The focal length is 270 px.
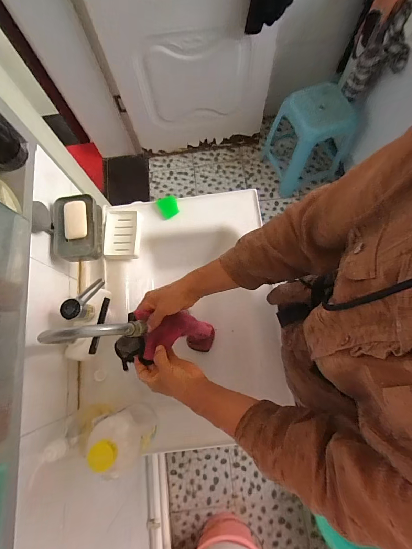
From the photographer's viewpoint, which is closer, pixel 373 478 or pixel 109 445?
pixel 373 478

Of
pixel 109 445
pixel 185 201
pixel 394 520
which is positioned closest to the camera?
pixel 394 520

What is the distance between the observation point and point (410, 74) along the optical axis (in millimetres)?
1065

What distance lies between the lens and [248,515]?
3.986 feet

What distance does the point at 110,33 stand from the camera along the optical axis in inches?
43.11

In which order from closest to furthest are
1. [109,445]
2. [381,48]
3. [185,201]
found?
[109,445] < [185,201] < [381,48]

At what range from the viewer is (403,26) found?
0.917m

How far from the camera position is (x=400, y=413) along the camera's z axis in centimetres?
23.5

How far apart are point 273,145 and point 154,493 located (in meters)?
1.802

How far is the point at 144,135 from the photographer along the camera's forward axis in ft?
5.164

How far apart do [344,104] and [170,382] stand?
1.375 meters

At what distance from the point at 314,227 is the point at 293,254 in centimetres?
5.7

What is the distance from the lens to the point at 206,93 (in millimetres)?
1329

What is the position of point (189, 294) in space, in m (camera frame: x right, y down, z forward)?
(-0.031, 0.038, 0.505)

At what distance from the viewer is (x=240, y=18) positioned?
1.141 m

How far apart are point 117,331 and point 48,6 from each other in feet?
4.389

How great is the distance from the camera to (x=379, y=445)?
0.908ft

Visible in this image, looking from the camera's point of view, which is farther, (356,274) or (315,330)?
(315,330)

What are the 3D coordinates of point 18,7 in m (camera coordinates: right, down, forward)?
(-0.724, -1.030, 1.049)

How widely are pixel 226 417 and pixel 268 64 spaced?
1.436 m

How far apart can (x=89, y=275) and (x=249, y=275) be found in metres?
0.425

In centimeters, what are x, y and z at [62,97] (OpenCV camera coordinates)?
(-79.0, -97.8, 150.0)
